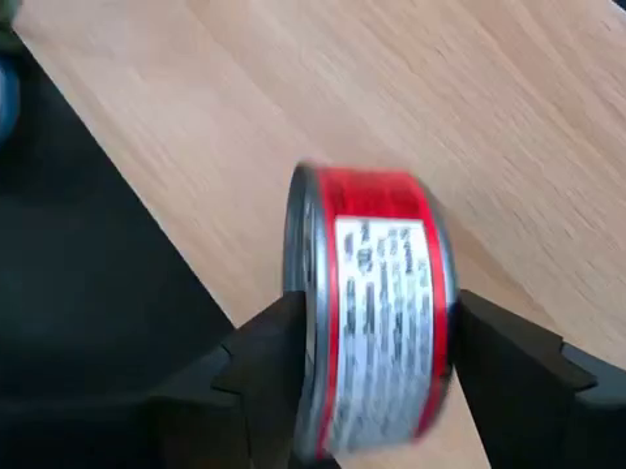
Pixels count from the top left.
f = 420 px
Q1. camera to the surface at column 176, row 185 distance pls
I need it in inches. Tell me briefly.
A1. 9.0 in, roughly.

Q2. Please report the distance between the lens and the surface at column 440, row 375. I need it in inches. Tell me briefly.
A2. The depth is 3.7 in.

Q3. Measure the straight-line distance from the surface at column 338, row 409 to the red-labelled tin at column 374, row 306. I need it in inches. Tell me briefly.
A3. It comes to 1.0 in.

Q4. What's the depth to the red-labelled tin at column 374, row 306? I need it in inches. Tell me briefly.
A4. I'd estimate 3.7 in.

Q5. Can you measure the surface at column 60, row 103 to the surface at column 176, row 341? I need it in inches. Tell me briefly.
A5. Estimated: 7.7 in.

